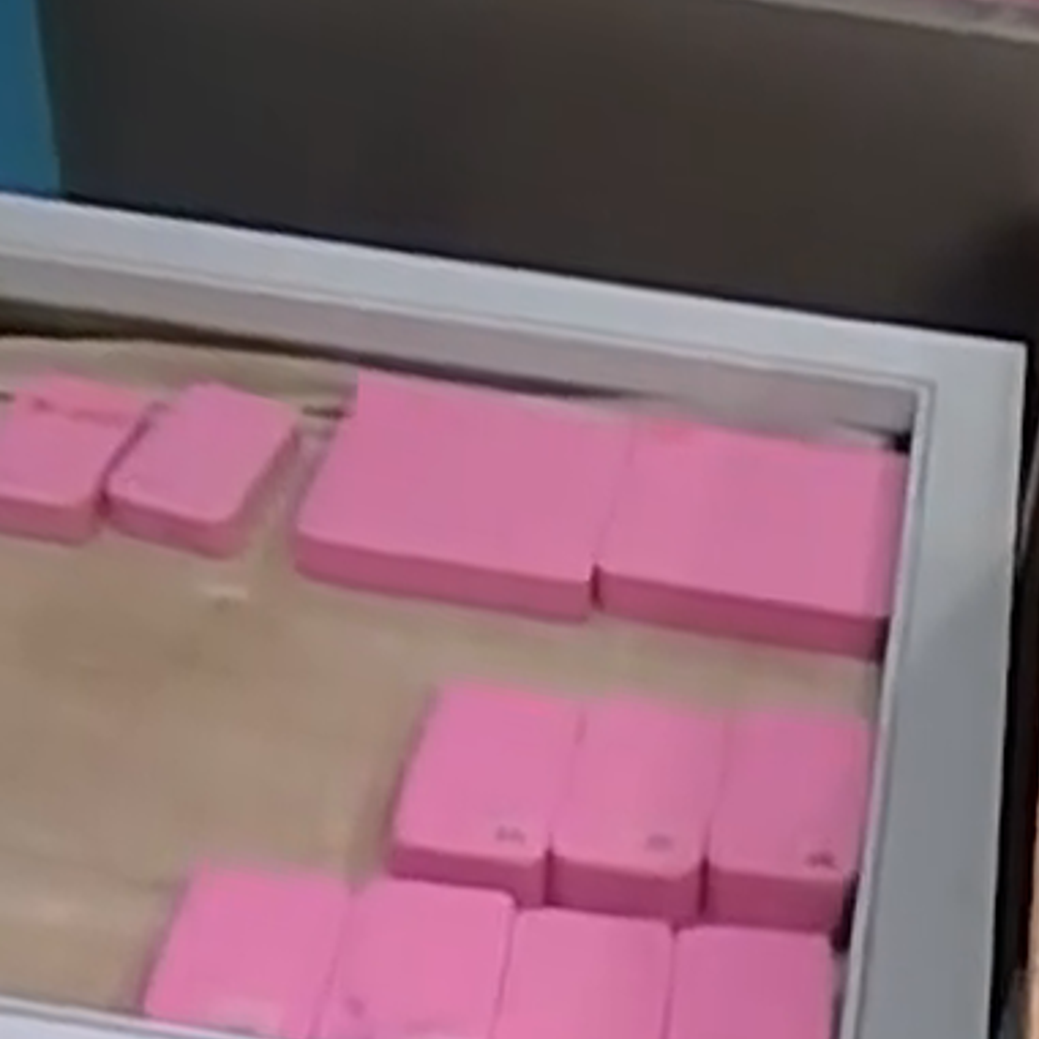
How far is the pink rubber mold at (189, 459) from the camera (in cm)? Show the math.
Opposite edges: (242, 391), (155, 542)
Real span ≈ 6.2 cm
Span in the image = sqrt((242 - 155)^2 + (542 - 391)^2) = 174 px
Focal length ≈ 2160 px
Distance = focal length * real span / span in the image = 2160 * 6.2 / 174 = 77.0 cm
